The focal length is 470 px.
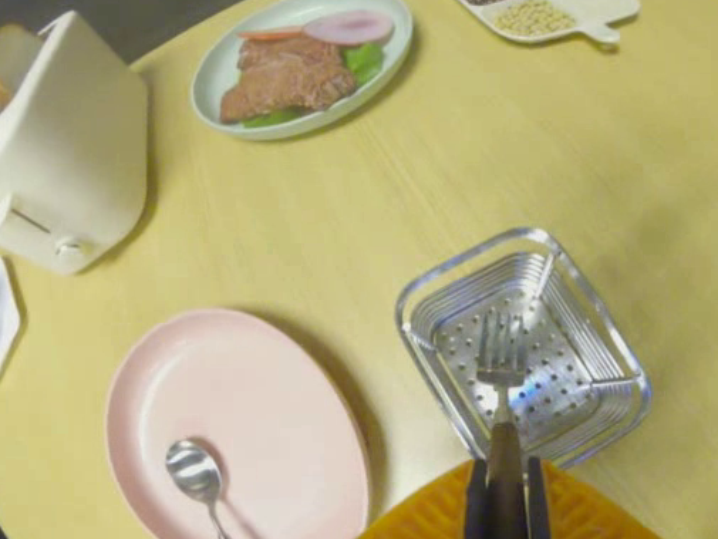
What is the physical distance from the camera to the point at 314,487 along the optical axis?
0.257 m

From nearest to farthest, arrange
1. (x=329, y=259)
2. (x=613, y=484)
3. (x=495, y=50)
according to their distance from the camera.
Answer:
(x=613, y=484), (x=329, y=259), (x=495, y=50)

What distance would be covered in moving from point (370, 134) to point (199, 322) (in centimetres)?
19.6

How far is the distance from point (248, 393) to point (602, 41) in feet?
1.363

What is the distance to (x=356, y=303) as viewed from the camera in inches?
11.73

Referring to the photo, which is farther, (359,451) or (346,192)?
(346,192)

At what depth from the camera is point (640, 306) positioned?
0.245m

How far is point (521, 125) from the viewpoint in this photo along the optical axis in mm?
315

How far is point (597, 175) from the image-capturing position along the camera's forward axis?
28.3cm

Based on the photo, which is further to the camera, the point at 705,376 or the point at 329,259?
the point at 329,259

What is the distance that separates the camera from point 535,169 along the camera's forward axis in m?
0.298

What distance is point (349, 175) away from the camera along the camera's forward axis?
33.3cm

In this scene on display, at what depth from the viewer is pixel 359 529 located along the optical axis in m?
0.234

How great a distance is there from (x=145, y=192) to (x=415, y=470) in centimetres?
32.6

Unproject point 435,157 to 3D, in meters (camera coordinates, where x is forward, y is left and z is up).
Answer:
(0.322, -0.051, 0.092)

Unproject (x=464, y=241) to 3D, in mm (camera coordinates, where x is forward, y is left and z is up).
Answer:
(294, -67, 21)

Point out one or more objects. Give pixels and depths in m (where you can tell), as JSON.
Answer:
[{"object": "wire holder", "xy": [451, 302]}, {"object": "pink plate", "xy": [266, 394], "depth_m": 0.284}, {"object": "fork", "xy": [501, 379]}, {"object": "spoon", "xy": [206, 492], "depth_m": 0.273}]

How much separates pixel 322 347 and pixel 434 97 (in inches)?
9.05
